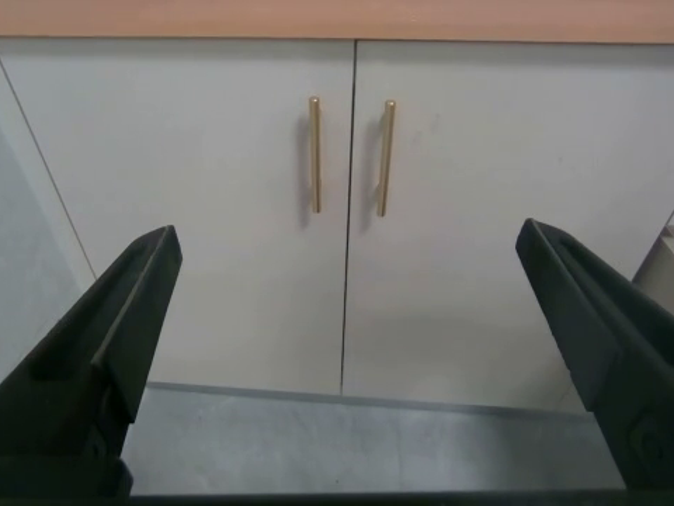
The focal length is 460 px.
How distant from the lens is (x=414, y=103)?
1.592 feet

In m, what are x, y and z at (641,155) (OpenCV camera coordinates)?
(0.334, -0.107, 0.513)

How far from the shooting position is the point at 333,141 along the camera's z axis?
52.0 centimetres

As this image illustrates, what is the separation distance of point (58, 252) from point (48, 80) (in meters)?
0.27

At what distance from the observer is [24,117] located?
51.6 centimetres

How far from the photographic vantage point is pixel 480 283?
65.3 cm

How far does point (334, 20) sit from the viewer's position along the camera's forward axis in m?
0.43

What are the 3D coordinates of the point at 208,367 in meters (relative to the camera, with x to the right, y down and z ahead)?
(-0.237, 0.211, 0.827)

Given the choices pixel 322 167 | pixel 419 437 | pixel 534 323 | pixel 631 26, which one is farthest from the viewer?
pixel 419 437

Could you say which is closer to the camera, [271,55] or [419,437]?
[271,55]

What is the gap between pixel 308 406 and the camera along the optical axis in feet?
3.17

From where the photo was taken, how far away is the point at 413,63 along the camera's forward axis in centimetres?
45.8

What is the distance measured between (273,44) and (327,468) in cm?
74.9

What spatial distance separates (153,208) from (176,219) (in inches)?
1.26

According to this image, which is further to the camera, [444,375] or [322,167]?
[444,375]

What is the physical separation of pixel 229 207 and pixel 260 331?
0.25 meters

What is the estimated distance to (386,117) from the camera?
48.0cm
